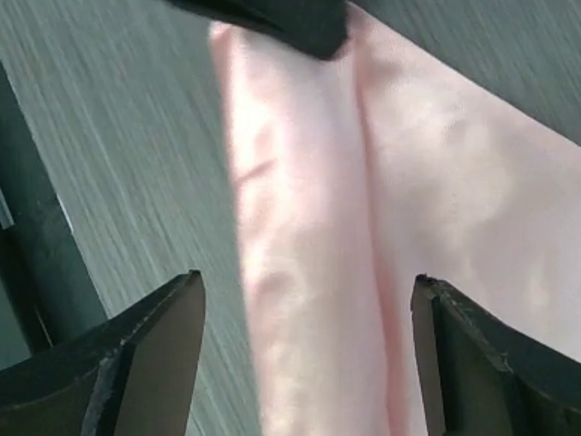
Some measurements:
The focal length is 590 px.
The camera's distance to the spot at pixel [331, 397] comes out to 8.1 inches.
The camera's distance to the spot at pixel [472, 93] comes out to 8.1 inches.
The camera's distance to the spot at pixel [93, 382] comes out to 3.2 inches.
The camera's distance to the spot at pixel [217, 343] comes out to 9.3 inches.
